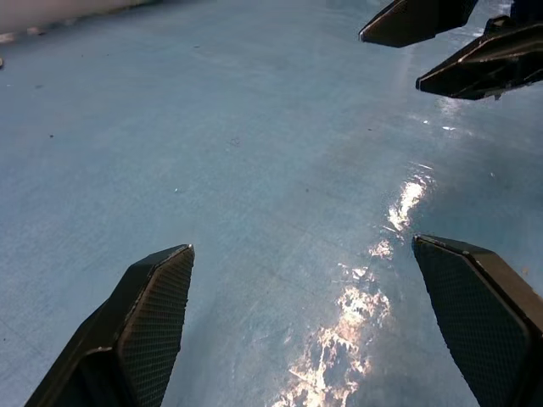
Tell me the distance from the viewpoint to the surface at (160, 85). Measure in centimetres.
Approximately 31.2 centimetres.

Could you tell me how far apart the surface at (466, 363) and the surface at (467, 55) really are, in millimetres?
Somewhere around 126 millimetres.

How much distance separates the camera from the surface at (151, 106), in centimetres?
About 28.5 centimetres from the camera.

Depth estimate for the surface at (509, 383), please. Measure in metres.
The camera is 0.065 metres from the surface at (509, 383).

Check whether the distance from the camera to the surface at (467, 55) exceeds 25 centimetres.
No

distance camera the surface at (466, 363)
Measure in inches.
Depth: 3.1 inches.

